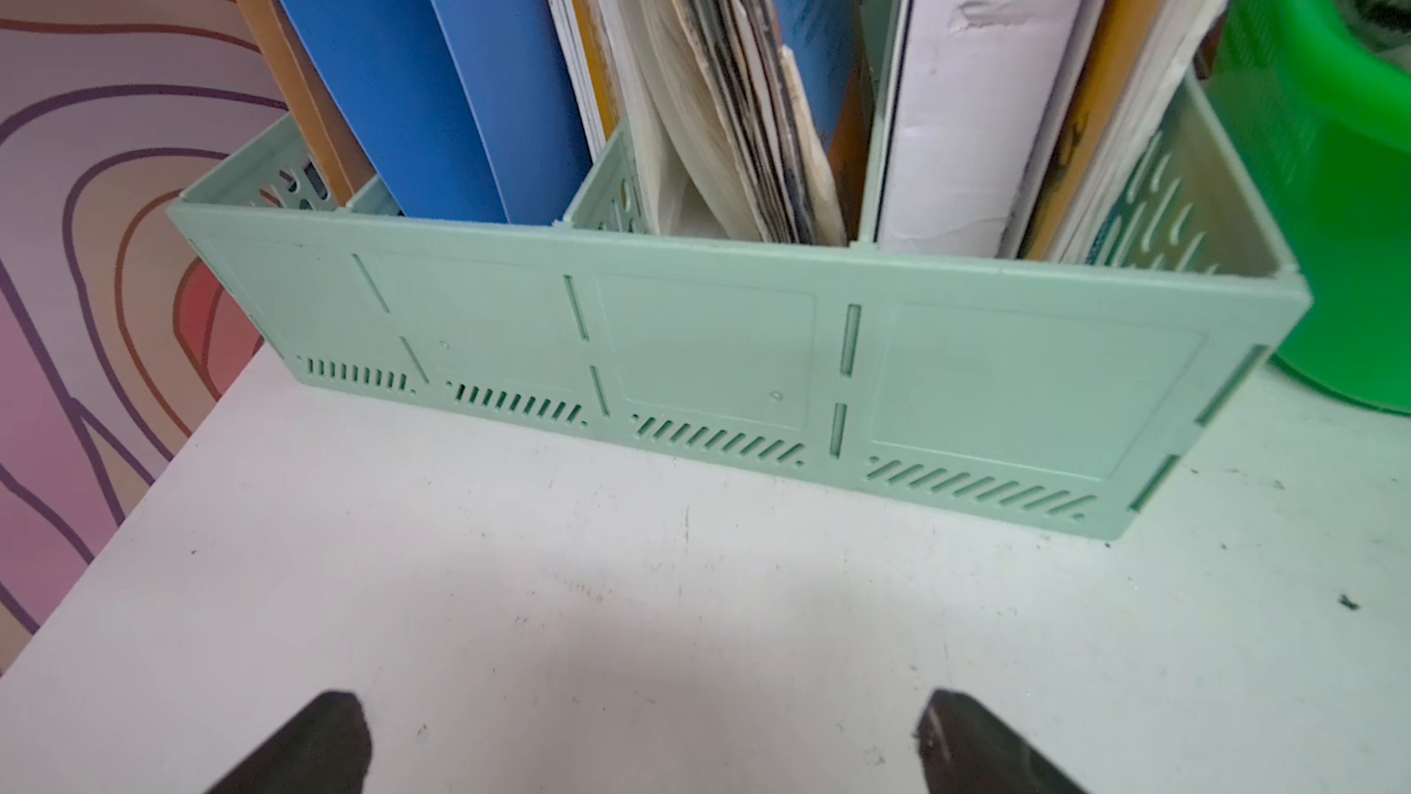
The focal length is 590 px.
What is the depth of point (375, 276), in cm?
20.4
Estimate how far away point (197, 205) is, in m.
0.21
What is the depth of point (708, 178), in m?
0.20
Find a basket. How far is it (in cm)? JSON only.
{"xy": [1010, 391], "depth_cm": 15.1}
